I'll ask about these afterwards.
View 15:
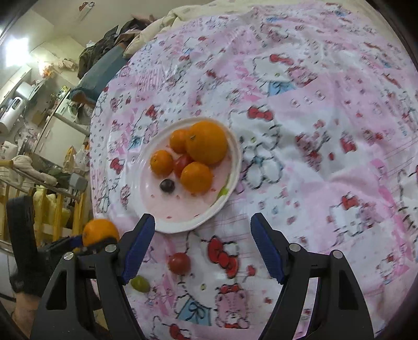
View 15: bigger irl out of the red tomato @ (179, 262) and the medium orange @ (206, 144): the medium orange
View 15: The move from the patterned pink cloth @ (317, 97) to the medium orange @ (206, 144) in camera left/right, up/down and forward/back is 17 centimetres to the left, 8 centimetres down and 4 centimetres forward.
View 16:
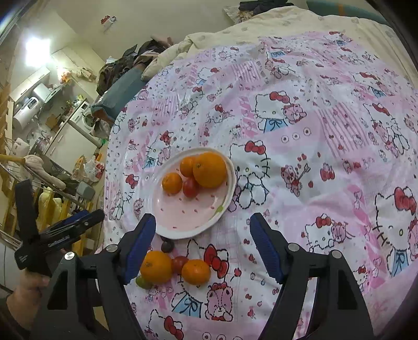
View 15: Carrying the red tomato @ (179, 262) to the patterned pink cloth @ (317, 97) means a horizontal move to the right in the frame.
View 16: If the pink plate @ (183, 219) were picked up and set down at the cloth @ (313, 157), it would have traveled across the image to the right.
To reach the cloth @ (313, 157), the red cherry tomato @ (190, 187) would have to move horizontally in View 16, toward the right.
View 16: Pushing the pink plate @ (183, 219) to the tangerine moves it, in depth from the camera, closer
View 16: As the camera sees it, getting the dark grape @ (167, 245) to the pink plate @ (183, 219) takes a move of 3 centimetres to the right, 5 centimetres up and 2 centimetres forward.
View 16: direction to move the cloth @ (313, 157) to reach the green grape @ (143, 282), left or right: left
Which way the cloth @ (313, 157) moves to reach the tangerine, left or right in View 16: left.
